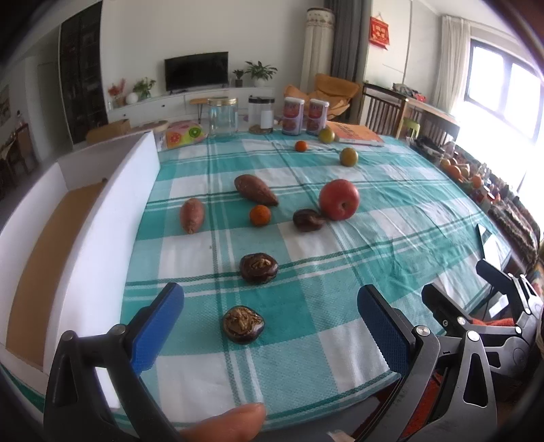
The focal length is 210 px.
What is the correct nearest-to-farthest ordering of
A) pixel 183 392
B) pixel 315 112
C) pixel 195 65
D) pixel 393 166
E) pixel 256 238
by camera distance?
pixel 183 392
pixel 256 238
pixel 393 166
pixel 315 112
pixel 195 65

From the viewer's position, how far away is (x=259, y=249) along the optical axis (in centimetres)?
28.7

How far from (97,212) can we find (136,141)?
0.897 ft

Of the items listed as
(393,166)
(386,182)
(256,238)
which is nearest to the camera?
(256,238)

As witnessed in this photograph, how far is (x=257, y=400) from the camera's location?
148 mm

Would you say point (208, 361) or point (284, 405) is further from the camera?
point (208, 361)

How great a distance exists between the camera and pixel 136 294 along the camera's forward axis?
217mm

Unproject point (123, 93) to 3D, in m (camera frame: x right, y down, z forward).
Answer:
(-2.035, -1.844, 1.962)

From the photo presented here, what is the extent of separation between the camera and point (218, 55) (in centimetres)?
203.4

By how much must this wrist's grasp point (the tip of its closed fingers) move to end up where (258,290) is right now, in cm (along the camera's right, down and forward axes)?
(-1.3, 4.2, 11.1)

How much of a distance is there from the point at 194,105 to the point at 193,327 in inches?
112.15

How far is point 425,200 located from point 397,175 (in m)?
0.109

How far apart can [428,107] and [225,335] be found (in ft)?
8.596

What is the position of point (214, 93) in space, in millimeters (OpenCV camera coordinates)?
(-719, -1714, 2282)

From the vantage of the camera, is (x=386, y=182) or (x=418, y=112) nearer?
(x=386, y=182)

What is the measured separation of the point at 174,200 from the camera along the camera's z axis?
35.6 centimetres

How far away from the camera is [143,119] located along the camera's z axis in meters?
2.212

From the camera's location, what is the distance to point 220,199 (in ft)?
1.197

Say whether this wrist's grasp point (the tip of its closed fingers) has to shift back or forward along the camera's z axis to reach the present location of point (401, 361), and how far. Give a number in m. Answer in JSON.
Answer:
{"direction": "back", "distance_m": 0.073}

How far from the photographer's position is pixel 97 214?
0.176m

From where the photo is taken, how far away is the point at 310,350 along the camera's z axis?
18.8 cm

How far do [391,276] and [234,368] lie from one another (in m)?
0.237

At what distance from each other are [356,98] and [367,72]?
0.401 m

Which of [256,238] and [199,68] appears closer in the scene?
[256,238]

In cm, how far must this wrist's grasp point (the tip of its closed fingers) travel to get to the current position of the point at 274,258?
14.7

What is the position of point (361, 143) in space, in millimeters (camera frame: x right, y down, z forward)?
(312, -276, 627)

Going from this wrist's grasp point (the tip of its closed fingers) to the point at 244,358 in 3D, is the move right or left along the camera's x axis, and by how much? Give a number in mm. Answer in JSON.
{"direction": "left", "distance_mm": 24}
